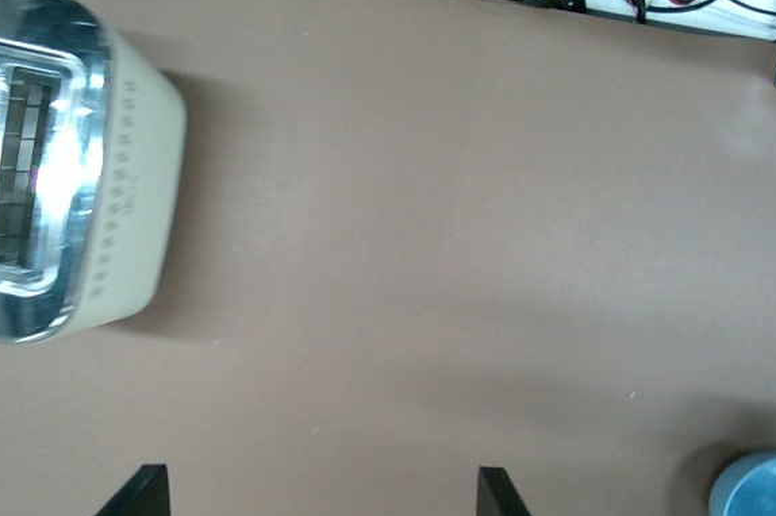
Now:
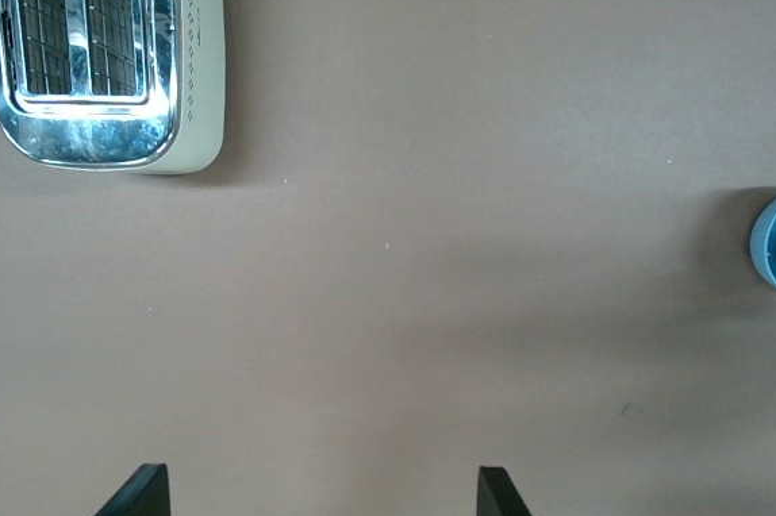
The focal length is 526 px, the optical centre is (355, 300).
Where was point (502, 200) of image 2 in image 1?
[446, 407]
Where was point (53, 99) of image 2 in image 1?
out of view
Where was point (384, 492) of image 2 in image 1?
out of view
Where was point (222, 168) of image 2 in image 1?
[154, 316]
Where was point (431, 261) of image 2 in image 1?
[359, 457]
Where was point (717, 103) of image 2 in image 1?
[688, 347]
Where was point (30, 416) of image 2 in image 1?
out of view
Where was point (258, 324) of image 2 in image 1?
hidden
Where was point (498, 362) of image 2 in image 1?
out of view
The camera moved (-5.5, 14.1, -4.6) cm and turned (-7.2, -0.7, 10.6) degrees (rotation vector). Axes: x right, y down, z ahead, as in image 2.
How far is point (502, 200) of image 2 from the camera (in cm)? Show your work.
In image 1: (446, 407)
Lens distortion: small
With the camera's turn undone = (446, 407) rotated by (7.2, 0.7, -10.6) degrees = (463, 321)
Shift in y = 321 - 200 = 121 px
Pixels from centre = 321 - 300 = 21 px
Depth = (focal length * move down - pixels from centre * move ahead) / shift = (526 * 14.1 - 21 * (-4.6)) / 121 = (7416.6 - (-96.6)) / 121 = 7513.2 / 121 = 62.1 cm
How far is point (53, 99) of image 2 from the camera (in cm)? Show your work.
In image 1: out of view, so can't triangulate
Estimated depth ≈ 42.0 cm
